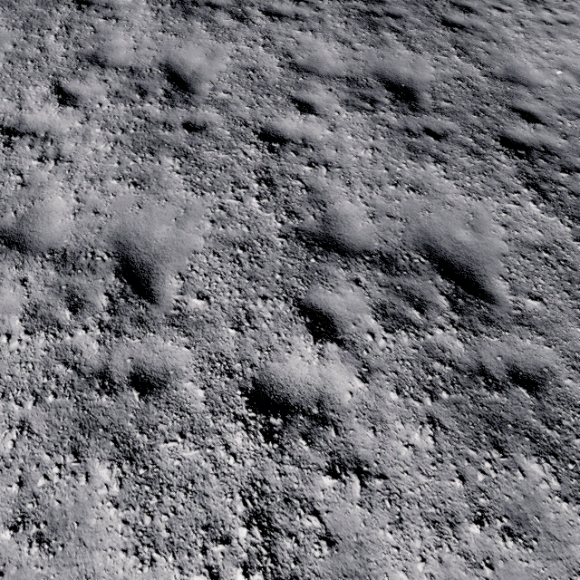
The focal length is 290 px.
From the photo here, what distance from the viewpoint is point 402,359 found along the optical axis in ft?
10.7

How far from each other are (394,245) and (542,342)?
203cm

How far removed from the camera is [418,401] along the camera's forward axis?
120 inches

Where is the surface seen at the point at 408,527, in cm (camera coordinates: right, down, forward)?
(106, 212, 259)

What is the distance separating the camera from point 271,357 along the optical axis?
127 inches

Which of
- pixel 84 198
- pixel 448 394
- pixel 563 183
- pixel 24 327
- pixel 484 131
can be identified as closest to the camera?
pixel 448 394

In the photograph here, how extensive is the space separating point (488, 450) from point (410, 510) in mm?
982

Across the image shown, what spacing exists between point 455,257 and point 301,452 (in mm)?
3115

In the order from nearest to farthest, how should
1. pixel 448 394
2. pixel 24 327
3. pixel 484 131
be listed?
pixel 448 394 < pixel 24 327 < pixel 484 131

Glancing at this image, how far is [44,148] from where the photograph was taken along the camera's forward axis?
4.56 metres

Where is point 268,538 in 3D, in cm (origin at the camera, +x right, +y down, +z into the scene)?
(-19, 220, 257)

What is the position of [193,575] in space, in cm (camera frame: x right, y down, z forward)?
(-82, 242, 247)

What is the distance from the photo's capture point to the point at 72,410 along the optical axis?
300 centimetres

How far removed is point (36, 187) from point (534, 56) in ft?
32.7

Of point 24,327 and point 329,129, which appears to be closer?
point 24,327

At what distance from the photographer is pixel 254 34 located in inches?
245

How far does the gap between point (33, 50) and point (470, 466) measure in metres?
9.69

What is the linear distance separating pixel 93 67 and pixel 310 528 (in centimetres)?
801

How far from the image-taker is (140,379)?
314cm

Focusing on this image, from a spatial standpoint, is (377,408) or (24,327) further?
(24,327)

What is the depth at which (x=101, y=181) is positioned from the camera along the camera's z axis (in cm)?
430

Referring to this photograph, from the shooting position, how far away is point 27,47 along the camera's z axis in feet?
18.6

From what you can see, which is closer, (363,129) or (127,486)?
(127,486)
